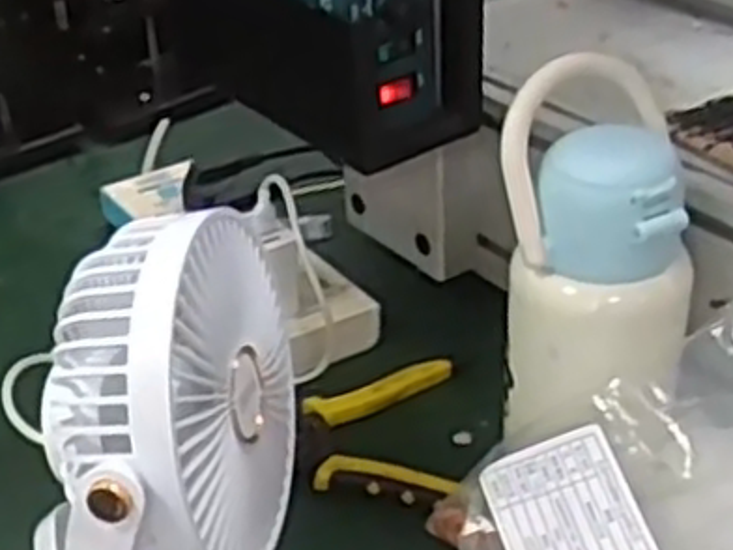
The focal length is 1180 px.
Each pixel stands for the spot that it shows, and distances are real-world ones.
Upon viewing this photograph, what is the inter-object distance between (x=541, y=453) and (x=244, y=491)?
161 millimetres

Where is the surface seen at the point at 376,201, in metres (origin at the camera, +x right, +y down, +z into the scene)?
(0.006, -0.046, 0.763)

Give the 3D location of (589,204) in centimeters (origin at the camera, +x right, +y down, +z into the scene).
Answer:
(9.7, -3.0, 53.3)

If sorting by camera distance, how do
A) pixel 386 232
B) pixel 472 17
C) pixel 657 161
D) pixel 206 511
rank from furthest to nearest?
1. pixel 386 232
2. pixel 472 17
3. pixel 657 161
4. pixel 206 511

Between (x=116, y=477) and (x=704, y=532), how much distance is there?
0.287 m

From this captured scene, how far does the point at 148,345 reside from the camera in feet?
1.331

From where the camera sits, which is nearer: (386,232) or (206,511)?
(206,511)

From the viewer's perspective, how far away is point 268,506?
19.45 inches

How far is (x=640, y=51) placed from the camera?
0.734 metres

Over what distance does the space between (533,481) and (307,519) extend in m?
0.118

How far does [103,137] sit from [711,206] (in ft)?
1.858

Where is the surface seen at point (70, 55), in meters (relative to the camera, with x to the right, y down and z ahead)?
(-0.266, -0.196, 1.060)

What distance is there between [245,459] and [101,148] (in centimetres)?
58.2

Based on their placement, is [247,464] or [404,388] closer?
[247,464]

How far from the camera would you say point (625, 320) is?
0.557 metres

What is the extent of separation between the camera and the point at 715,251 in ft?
1.904

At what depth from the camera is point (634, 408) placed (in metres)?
0.548

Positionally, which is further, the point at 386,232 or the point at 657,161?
the point at 386,232

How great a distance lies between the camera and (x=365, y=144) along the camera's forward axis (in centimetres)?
61.3

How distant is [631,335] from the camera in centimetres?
56.1

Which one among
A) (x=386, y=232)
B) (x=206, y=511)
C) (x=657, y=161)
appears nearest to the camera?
(x=206, y=511)

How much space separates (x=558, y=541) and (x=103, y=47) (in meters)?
0.705

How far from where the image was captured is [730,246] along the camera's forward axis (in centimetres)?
57.2
